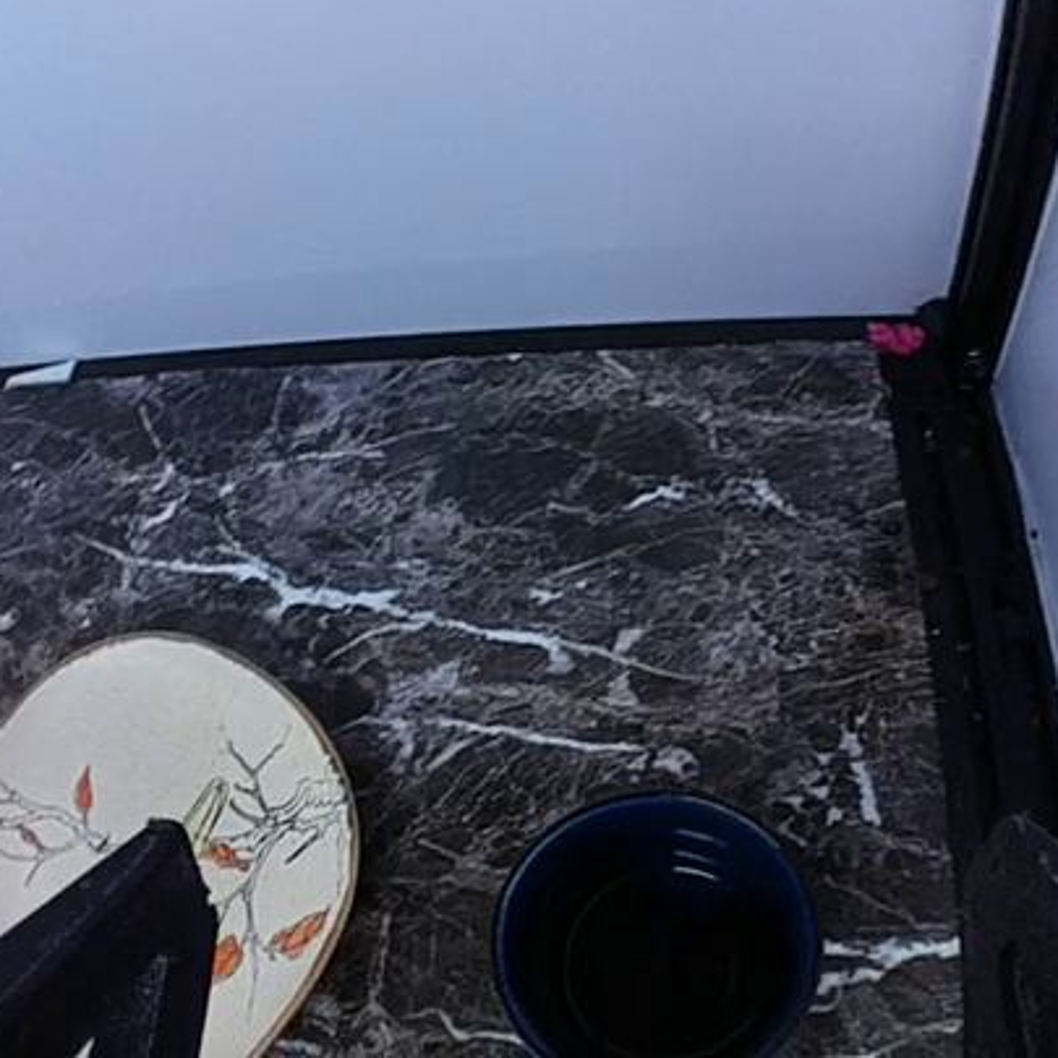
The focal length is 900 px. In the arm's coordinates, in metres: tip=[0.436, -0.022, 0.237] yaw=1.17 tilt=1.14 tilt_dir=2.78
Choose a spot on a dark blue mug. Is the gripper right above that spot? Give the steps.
Dark blue mug: pixel (657, 928)
Where the gripper would land: (655, 999)
Offset right in the picture: about 0.002 m
Offset up in the picture: about 0.025 m
Picture right, in the arm's axes = (cos(yaw), sin(yaw)) = (cos(1.17), sin(1.17)) = (0.390, 0.921)
Picture up, in the arm's axes = (-sin(yaw), cos(yaw)) = (-0.921, 0.390)
Move = offset right * picture right + offset up * picture up = 0.002 * (0.390, 0.921) + 0.025 * (-0.921, 0.390) = (-0.022, 0.012) m
Goal = tip + move = (0.436, -0.022) + (-0.022, 0.012) = (0.414, -0.010) m
Distance to move = sqrt((-0.022)^2 + 0.012^2) = 0.025 m
Lined up (within 0.02 m)? 0.025 >= 0.02, so no
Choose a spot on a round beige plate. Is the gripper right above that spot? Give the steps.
Round beige plate: pixel (152, 724)
Where the gripper would land: (655, 999)
Offset right in the picture: about -0.211 m
Offset up in the picture: about 0.104 m
Picture right, in the arm's axes = (cos(yaw), sin(yaw)) = (cos(1.17), sin(1.17)) = (0.390, 0.921)
Picture up, in the arm's axes = (-sin(yaw), cos(yaw)) = (-0.921, 0.390)
Move = offset right * picture right + offset up * picture up = -0.211 * (0.390, 0.921) + 0.104 * (-0.921, 0.390) = (-0.178, -0.154) m
Goal = tip + move = (0.436, -0.022) + (-0.178, -0.154) = (0.258, -0.176) m
Distance to move = sqrt((-0.178)^2 + (-0.154)^2) = 0.235 m
Lined up (within 0.02 m)? 0.235 >= 0.02, so no
